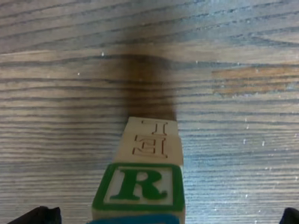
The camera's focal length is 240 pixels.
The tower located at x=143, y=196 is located 2.0 cm from the end effector's fingertips.
